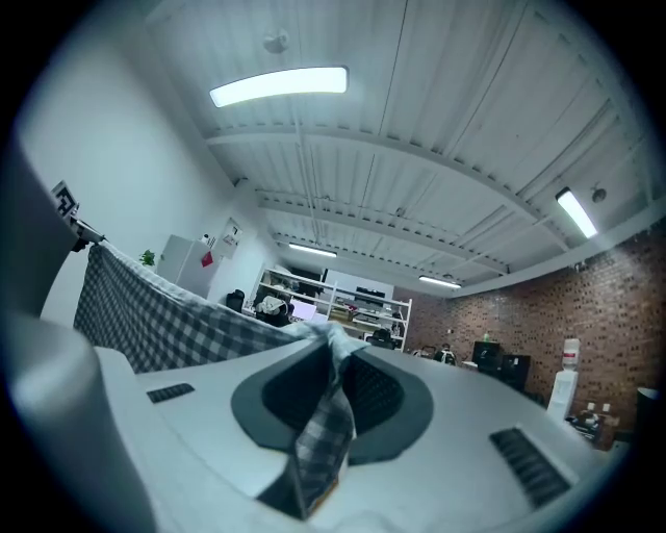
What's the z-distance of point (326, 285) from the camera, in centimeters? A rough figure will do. About 383 cm.
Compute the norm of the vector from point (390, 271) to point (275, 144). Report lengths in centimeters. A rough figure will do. It comes to 375 cm.
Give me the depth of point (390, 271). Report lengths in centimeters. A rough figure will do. 408 cm or so.
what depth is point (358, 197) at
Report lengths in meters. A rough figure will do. 2.18 m or so.
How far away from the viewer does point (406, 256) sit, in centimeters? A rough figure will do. 349 cm, roughly.
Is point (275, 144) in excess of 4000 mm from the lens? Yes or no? no
